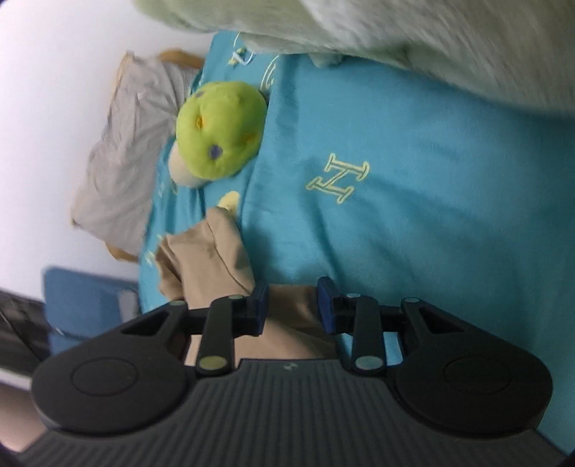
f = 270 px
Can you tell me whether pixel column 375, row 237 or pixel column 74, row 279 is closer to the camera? pixel column 375, row 237
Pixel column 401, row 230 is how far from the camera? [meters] 0.142
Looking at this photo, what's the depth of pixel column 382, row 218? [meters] 0.155
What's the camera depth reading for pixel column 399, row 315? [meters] 0.087
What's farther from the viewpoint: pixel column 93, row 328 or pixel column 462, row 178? pixel column 93, row 328
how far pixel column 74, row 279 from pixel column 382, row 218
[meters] 1.386
